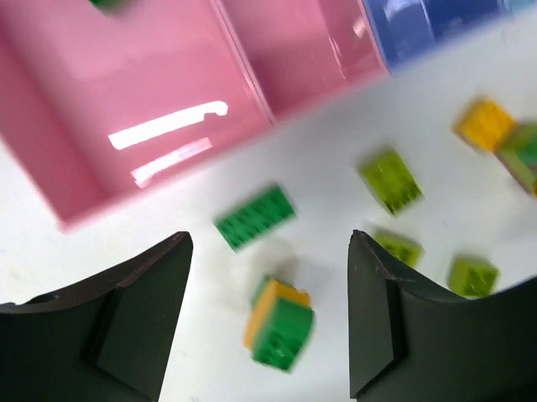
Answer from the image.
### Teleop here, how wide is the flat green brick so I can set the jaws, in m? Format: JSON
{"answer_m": 0.032}

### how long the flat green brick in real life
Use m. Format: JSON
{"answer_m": 0.066}

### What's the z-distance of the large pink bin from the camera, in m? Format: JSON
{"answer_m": 0.252}

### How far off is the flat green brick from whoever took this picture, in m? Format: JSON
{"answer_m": 0.283}

